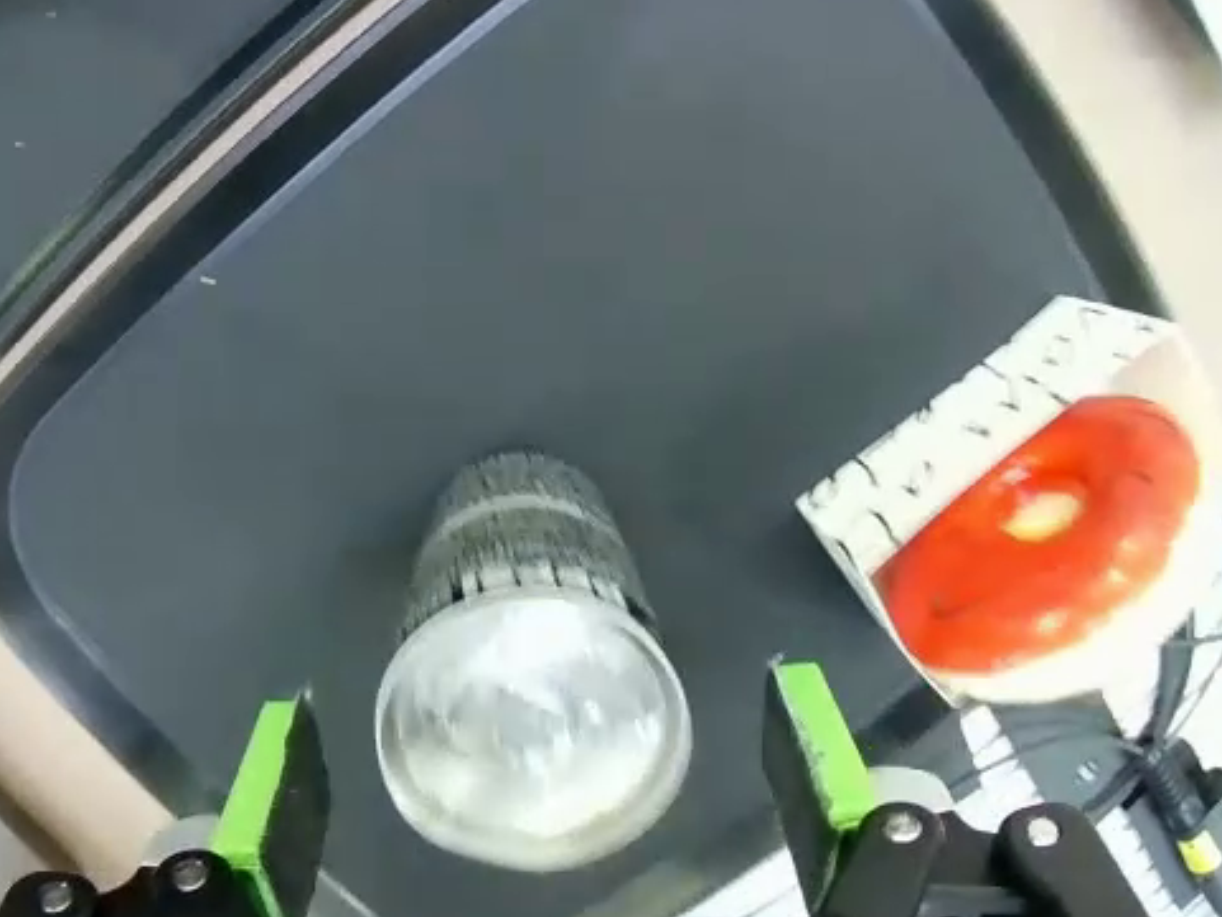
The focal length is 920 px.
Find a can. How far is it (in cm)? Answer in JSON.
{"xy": [532, 682], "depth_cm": 14.2}
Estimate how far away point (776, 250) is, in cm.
23.7
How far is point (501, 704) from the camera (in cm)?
14.3
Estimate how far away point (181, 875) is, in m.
0.10
